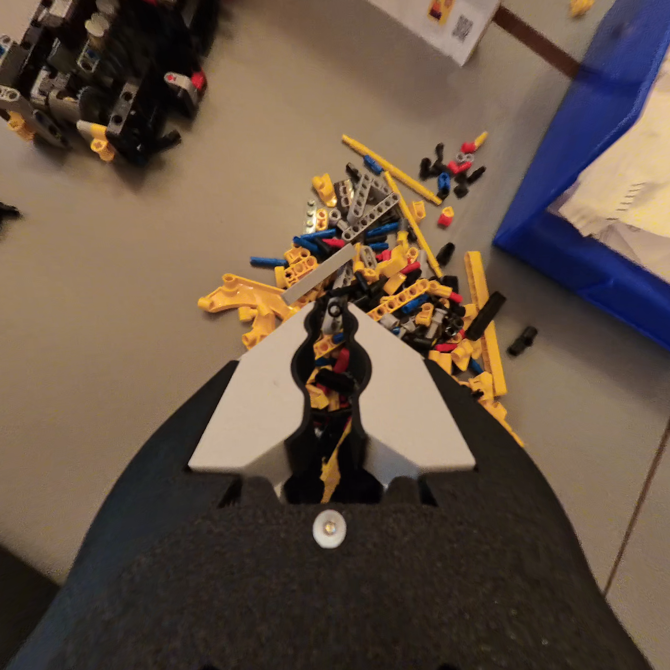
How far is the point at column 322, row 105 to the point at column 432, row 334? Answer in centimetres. 18.9 centimetres
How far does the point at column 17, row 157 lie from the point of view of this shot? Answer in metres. 0.179 metres
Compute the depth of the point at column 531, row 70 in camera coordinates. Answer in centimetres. 24.0 centimetres
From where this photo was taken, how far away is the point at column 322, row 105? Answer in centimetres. 21.1 centimetres
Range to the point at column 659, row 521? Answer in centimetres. 19.7 centimetres
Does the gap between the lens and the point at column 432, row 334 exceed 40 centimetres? no
